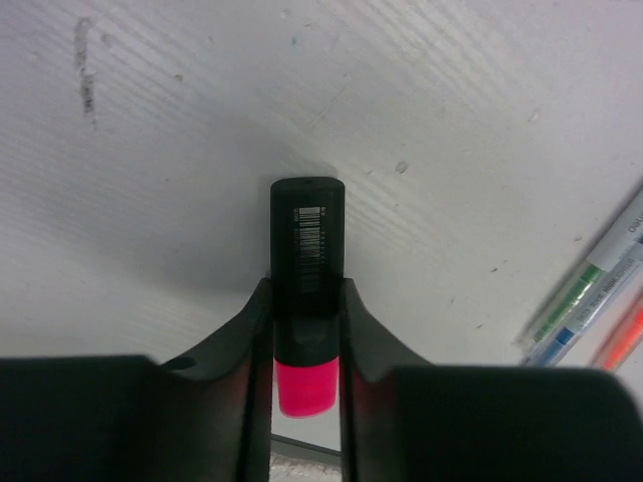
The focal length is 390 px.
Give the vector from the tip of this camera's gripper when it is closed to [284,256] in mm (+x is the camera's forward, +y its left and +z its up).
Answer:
(-19, 6, 20)

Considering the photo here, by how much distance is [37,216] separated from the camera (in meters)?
0.120

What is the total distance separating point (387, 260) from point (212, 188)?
0.223 feet

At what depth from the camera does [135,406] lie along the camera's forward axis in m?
0.041

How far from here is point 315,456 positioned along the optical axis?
0.678ft

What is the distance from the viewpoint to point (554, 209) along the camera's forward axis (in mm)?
147

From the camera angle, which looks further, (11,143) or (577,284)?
(577,284)

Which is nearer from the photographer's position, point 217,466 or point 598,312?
point 217,466

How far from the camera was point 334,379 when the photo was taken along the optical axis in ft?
0.499

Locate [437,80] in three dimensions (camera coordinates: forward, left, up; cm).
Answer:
(11.7, -3.3, 4.9)

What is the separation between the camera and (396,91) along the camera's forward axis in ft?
0.382

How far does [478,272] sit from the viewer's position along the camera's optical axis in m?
0.157

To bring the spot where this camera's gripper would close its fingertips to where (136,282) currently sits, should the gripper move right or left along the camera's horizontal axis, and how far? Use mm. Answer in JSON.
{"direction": "left", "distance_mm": 59}

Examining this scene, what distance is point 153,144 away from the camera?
114 millimetres

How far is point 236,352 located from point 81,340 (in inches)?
3.87

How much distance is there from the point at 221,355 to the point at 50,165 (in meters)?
0.081

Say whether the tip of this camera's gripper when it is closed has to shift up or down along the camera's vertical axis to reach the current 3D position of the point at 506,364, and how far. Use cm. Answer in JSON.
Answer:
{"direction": "down", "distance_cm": 3.4}

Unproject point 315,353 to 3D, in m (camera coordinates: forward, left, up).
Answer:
(0.142, 0.004, -0.040)

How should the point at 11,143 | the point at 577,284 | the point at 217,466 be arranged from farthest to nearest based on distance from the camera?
1. the point at 577,284
2. the point at 11,143
3. the point at 217,466

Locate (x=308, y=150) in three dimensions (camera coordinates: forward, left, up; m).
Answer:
(0.122, 0.006, 0.029)

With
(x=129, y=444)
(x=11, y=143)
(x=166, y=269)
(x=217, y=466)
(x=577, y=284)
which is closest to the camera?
(x=129, y=444)

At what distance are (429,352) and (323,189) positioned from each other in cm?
10.0

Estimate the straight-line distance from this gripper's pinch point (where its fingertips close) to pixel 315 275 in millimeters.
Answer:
21

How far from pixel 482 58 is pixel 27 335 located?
0.595ft

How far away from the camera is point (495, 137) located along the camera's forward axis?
128 millimetres

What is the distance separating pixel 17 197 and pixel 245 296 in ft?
0.254
